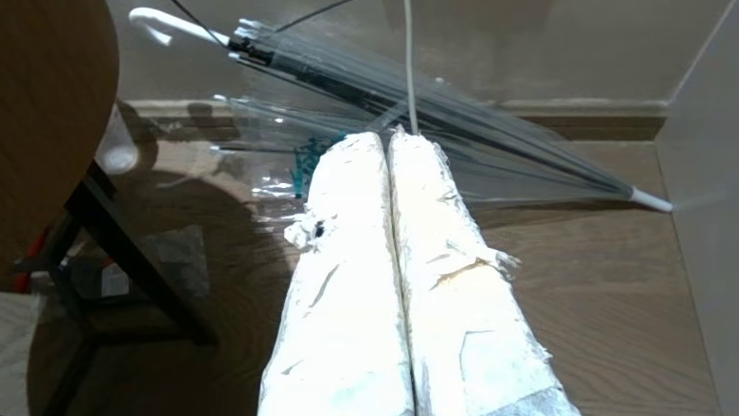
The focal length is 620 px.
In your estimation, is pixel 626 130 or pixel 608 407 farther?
pixel 626 130

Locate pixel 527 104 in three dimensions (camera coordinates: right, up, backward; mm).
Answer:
(218, 143, -861)

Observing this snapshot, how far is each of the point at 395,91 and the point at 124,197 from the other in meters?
0.433

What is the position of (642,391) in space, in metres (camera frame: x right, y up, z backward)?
(0.310, -0.209, -0.723)

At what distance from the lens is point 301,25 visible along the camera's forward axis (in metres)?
0.725

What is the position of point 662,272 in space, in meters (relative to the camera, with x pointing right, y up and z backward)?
(0.366, -0.081, -0.795)

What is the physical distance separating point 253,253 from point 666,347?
0.522 metres

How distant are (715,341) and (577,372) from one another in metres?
0.157

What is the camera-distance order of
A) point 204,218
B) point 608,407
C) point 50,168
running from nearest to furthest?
point 50,168, point 608,407, point 204,218

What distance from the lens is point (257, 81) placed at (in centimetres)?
74.9

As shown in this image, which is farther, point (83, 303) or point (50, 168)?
point (83, 303)

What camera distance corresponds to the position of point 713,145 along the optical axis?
73.2cm

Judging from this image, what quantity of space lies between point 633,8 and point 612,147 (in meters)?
0.240

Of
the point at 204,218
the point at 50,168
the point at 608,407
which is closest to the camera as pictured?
the point at 50,168

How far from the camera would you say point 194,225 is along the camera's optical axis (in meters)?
0.851

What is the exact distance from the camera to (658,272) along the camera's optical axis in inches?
31.31

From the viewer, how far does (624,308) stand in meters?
0.771

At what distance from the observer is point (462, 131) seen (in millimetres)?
750

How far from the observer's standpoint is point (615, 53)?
0.773 metres

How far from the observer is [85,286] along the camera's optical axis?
79.8 centimetres

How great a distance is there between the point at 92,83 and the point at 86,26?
34 mm

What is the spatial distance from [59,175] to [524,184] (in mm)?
599

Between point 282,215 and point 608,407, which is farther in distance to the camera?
point 282,215
